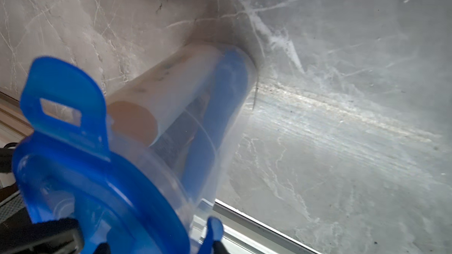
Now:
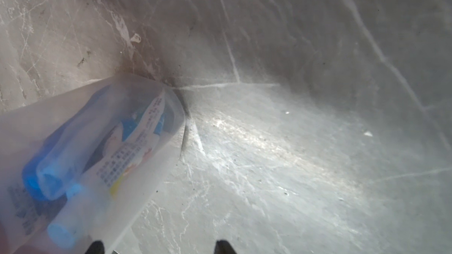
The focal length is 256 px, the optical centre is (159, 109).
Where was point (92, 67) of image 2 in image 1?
[171, 11]
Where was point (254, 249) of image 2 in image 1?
[363, 160]
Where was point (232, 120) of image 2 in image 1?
[336, 26]
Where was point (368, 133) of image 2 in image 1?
out of view
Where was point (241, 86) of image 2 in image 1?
out of view
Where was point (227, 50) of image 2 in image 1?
out of view
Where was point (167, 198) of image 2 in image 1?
[261, 127]
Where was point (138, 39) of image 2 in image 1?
out of view
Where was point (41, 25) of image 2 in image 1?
out of view
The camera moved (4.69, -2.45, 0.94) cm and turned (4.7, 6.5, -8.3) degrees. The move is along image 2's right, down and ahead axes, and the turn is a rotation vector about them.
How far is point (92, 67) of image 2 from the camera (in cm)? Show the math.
Match in image 1: (171, 11)
Lens distortion: small, but non-square pixels can throw off triangulation
Estimated depth ~ 19.5 cm
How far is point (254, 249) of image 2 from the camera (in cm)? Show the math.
Match in image 1: (363, 160)
Lens distortion: small, but non-square pixels can throw off triangulation
Estimated depth ~ 17.5 cm
